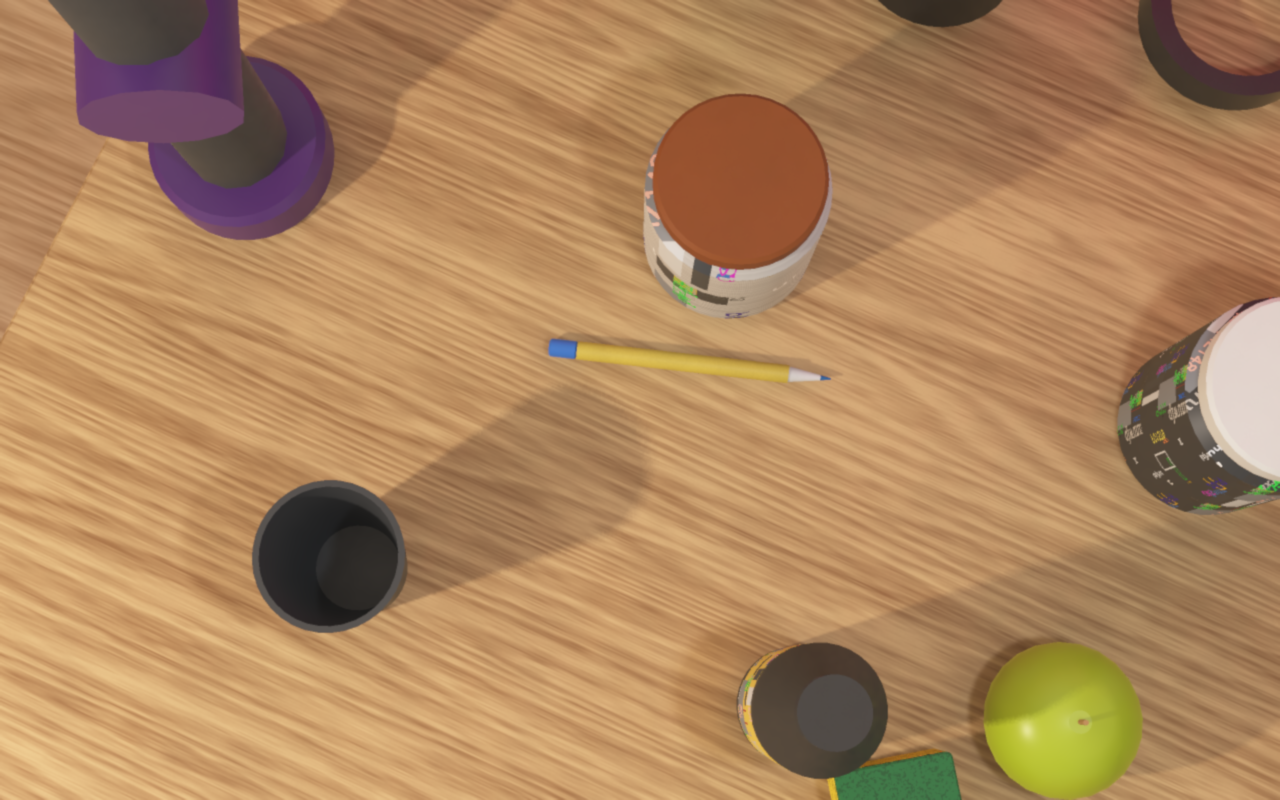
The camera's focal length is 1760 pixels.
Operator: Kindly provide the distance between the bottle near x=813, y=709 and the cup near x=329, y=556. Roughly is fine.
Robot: Approximately 288 mm
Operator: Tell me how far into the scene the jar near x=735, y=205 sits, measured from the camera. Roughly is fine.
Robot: Approximately 787 mm
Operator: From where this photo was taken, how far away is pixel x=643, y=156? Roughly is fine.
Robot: Approximately 906 mm
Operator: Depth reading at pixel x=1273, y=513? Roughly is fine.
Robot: Approximately 879 mm
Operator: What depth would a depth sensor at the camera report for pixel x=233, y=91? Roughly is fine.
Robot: Approximately 715 mm
